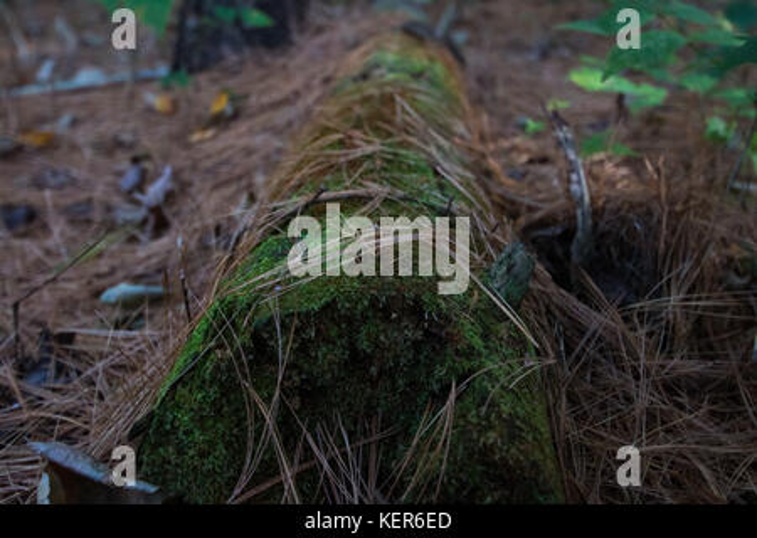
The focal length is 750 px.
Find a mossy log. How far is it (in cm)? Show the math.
Position in the image: (364, 332)
Endpoints: (313, 500), (438, 49)
Span in pixels = sqrt((438 - 313)^2 + (500 - 49)^2) = 468 px
True span ≈ 29.6 cm
Distance from the camera = focal length * true span / span in pixels = 750 * 29.6 / 468 = 47.4 cm
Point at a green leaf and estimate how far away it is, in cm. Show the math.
Position in the image: (619, 88)
Endpoints: (569, 74), (663, 101)
Span in pixels = sqrt((663 - 569)^2 + (101 - 74)^2) = 98 px
True span ≈ 11.0 cm
Distance from the camera = focal length * true span / span in pixels = 750 * 11.0 / 98 = 84.2 cm
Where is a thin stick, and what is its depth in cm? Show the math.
Position in the image: (576, 192)
Endpoints: (555, 111), (587, 259)
Span in pixels = sqrt((587 - 555)^2 + (259 - 111)^2) = 151 px
True span ≈ 13.1 cm
Distance from the camera = focal length * true span / span in pixels = 750 * 13.1 / 151 = 65.1 cm
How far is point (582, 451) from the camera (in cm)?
50.0
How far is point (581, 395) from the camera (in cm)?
54.0
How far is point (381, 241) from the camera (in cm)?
50.5
